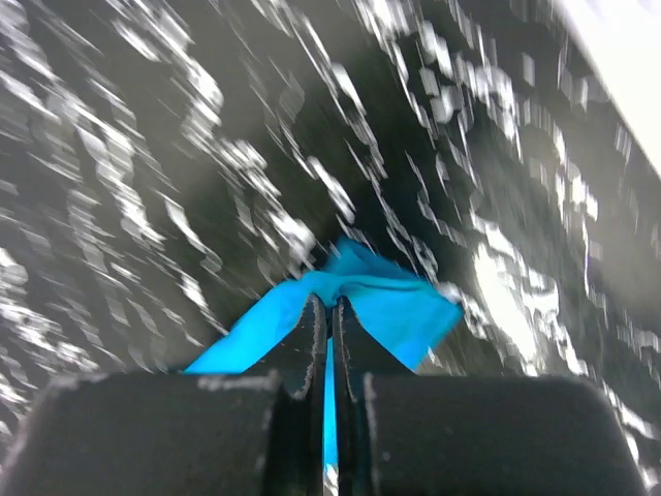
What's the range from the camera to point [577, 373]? The depth of point [577, 373] is 13.0 inches.
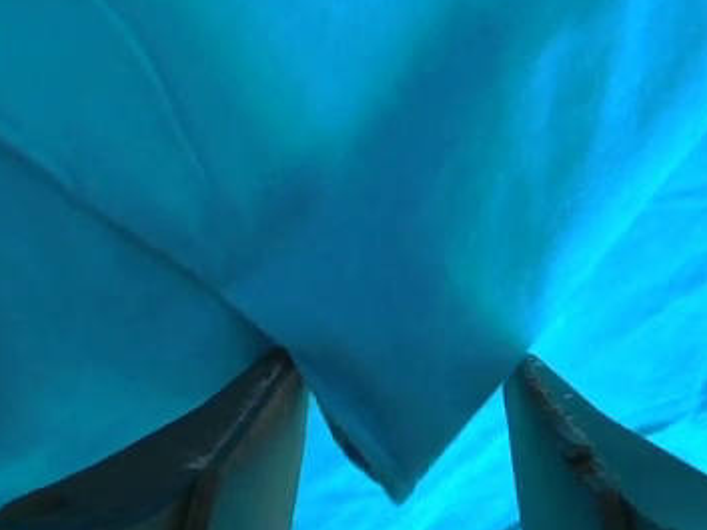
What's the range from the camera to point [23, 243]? The depth of point [23, 243] is 4.6 inches.
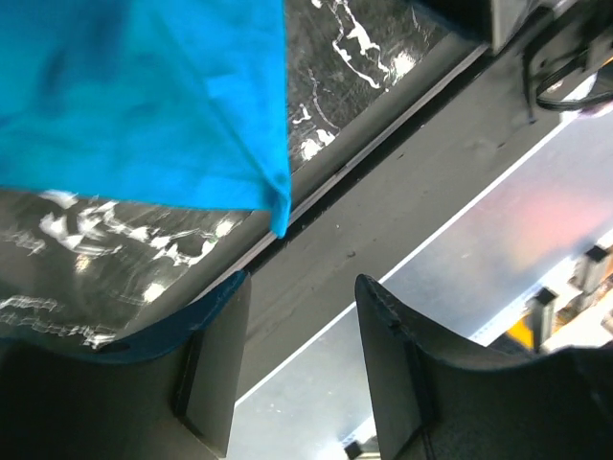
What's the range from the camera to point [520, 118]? The depth of point [520, 118] is 11.9 inches.
